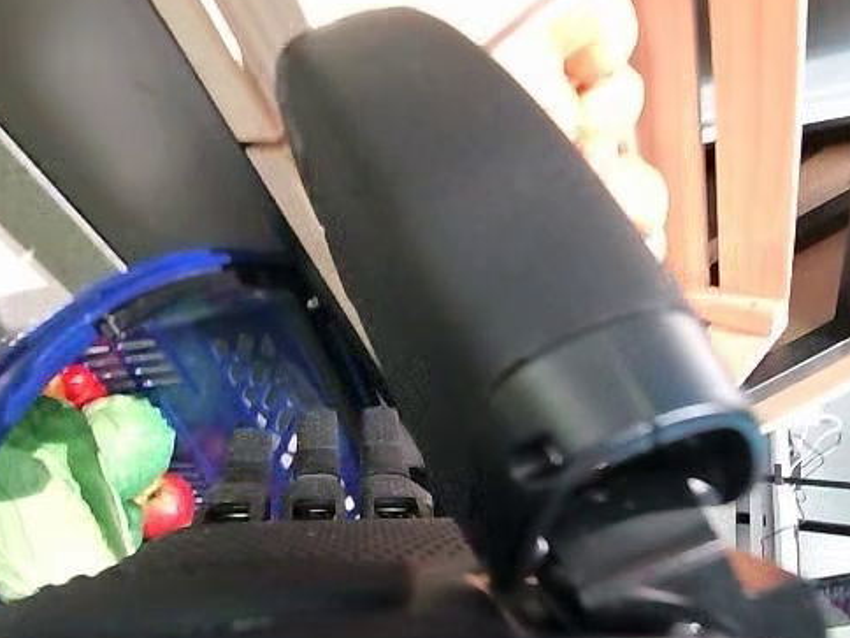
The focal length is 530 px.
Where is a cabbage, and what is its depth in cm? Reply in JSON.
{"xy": [134, 436], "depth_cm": 44.9}
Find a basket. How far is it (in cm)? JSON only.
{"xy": [216, 334], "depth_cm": 42.1}
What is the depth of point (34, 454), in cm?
32.6
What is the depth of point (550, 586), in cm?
5.6
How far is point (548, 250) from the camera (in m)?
0.056
